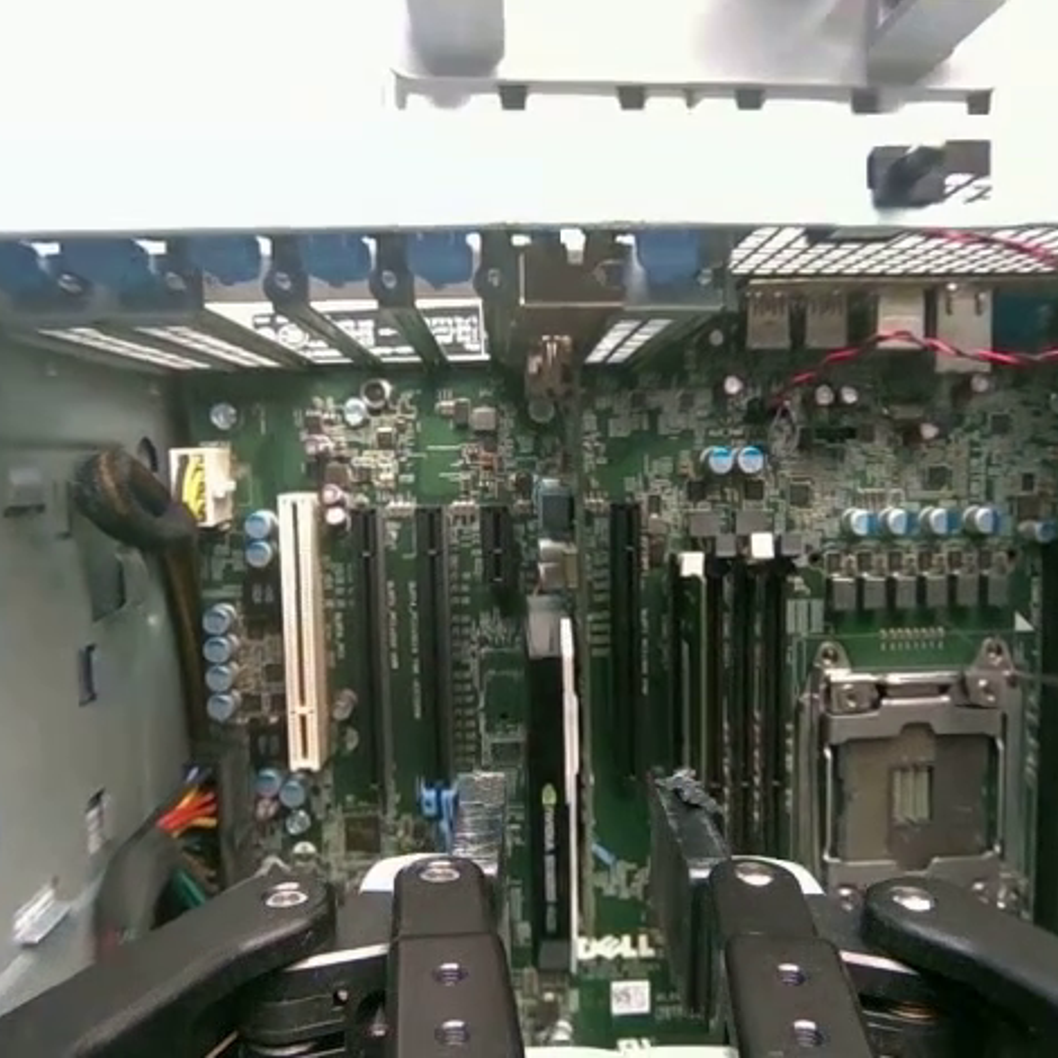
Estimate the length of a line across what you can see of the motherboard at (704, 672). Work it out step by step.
Actual size ≈ 27.4 cm
Endpoints: (220, 737), (1045, 627)
Size in pixels = √((1045 − 220)² + (737 − 627)²) = 832 px
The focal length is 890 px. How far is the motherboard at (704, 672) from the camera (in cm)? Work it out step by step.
Depth = focal length × actual size / size in pixels = 890 × 27.4 / 832 = 29.3 cm
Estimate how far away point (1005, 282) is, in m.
0.250
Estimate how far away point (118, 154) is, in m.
0.128
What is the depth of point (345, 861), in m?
0.291
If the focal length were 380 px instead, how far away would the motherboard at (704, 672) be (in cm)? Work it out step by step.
Depth = focal length × actual size / size in pixels = 380 × 27.4 / 832 = 12.5 cm
